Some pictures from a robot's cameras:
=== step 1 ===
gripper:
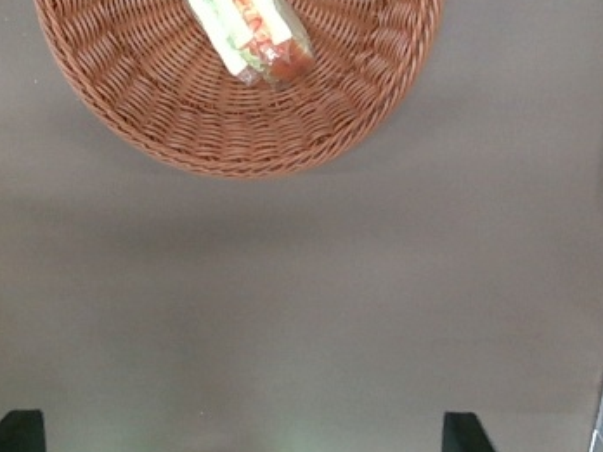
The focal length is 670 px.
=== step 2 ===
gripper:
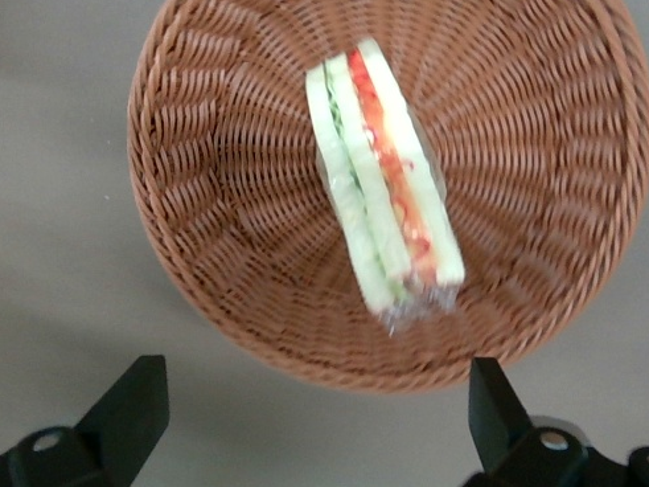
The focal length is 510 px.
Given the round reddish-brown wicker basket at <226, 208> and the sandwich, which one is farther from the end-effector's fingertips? the round reddish-brown wicker basket
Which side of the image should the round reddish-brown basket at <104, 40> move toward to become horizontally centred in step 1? right
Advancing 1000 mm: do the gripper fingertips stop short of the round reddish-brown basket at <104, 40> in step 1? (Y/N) N
